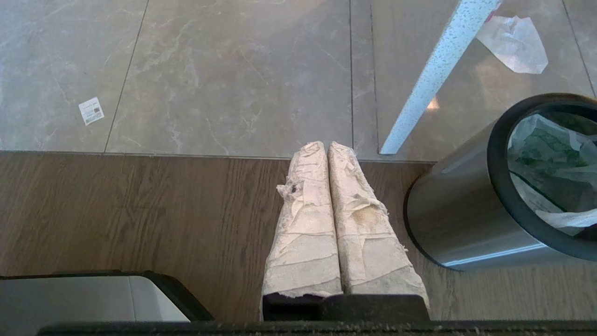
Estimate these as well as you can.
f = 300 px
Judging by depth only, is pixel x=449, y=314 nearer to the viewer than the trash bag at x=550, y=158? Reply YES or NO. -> NO
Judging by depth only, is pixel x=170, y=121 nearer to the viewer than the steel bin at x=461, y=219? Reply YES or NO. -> NO
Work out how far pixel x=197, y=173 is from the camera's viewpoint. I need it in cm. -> 73.5
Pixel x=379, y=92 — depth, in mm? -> 755
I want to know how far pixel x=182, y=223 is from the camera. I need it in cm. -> 69.7
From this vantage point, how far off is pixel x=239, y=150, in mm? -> 753
